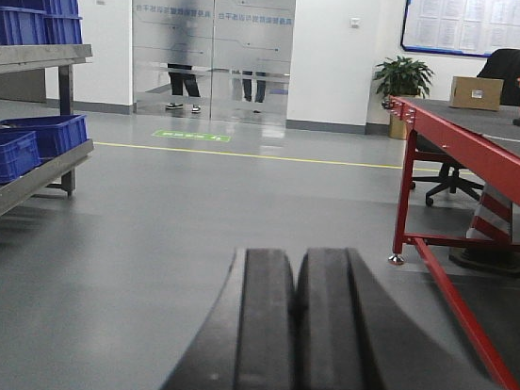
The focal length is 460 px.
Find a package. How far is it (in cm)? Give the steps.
Position in the image: (470, 92)
Edges: (451, 91), (500, 95)
Size in pixels = sqrt((500 - 451)^2 + (95 - 91)^2) = 49 px
True size ≈ 23.6 cm
Depth = focal length * true size / size in pixels = 460 * 23.6 / 49 = 221.6 cm
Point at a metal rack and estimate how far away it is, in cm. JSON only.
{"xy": [23, 57], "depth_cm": 184.0}
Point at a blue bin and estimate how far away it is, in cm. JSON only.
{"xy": [16, 151], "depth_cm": 194.8}
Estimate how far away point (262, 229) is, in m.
2.454
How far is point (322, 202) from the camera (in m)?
2.949
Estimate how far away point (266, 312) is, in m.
0.090
